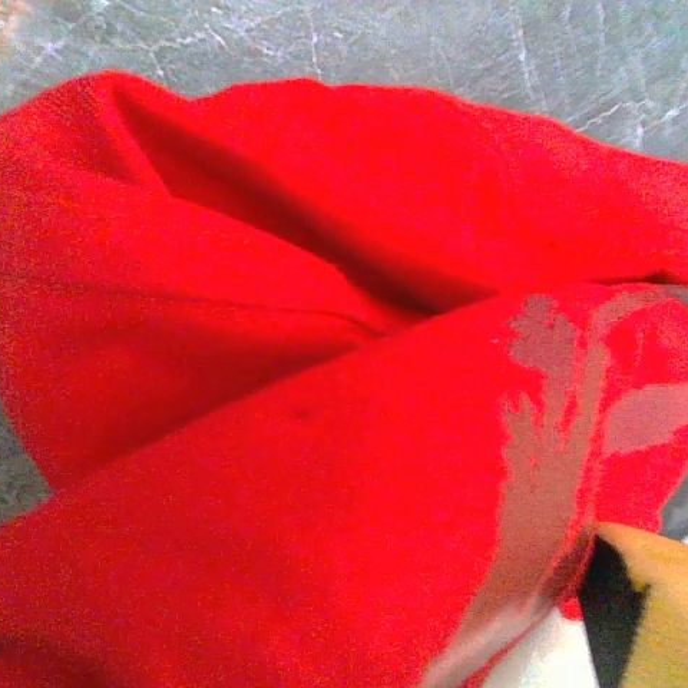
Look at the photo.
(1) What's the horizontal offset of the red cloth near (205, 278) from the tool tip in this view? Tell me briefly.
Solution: Looks like 2.3 centimeters to the left.
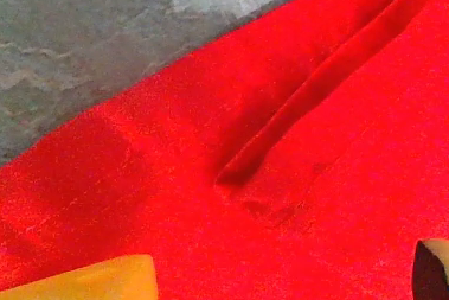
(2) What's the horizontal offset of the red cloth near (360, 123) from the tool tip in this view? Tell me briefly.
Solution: Looks like 1.8 centimeters to the right.
